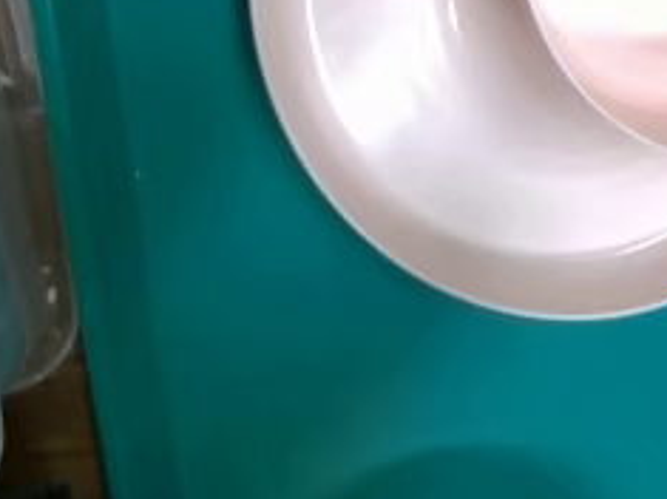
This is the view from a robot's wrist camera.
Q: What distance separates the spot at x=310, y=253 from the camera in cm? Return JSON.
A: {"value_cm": 27.4}
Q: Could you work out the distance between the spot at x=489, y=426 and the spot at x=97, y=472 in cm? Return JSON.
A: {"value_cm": 11.3}
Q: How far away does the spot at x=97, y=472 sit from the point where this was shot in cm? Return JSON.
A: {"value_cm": 28.2}
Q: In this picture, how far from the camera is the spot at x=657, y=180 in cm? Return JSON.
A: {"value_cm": 26.9}
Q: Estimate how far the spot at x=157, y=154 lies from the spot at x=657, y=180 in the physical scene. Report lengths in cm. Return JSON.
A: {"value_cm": 14.5}
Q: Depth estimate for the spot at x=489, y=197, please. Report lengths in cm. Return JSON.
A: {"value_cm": 26.8}
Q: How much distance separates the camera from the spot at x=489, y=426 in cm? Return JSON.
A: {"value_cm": 28.6}
